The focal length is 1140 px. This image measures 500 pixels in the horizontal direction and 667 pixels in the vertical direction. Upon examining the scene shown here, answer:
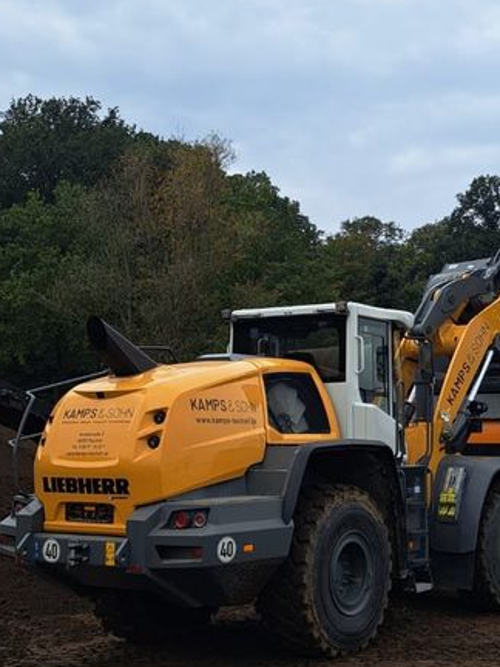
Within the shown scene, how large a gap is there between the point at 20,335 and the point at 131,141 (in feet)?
59.0

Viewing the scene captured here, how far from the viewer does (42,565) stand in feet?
24.8

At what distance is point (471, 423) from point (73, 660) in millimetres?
3936

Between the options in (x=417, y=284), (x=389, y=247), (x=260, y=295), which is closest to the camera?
(x=260, y=295)

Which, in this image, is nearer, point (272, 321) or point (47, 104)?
point (272, 321)

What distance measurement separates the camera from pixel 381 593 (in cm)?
793

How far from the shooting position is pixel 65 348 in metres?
29.5

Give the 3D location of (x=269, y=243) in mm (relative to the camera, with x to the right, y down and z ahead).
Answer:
(563, -2497, 31987)

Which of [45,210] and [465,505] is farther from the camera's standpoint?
[45,210]

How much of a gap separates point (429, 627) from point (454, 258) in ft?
125

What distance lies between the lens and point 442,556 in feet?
30.2

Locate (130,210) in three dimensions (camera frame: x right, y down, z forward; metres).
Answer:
(-2.71, -2.79, 26.81)

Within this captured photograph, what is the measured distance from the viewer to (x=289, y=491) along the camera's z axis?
288 inches

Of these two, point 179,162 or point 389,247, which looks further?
point 389,247

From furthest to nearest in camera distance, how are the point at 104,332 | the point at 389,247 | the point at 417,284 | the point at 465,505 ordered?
the point at 389,247 > the point at 417,284 > the point at 465,505 > the point at 104,332

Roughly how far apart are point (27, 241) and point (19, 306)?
3.07 metres

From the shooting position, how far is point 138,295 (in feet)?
86.3

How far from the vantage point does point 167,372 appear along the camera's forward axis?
762cm

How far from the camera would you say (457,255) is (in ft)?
153

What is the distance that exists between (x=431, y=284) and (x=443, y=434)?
161 cm

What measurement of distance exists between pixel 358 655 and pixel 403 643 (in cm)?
63

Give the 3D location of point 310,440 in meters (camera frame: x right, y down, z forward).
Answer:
(0.43, 0.75, 7.92)

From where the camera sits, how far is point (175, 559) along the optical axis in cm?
683
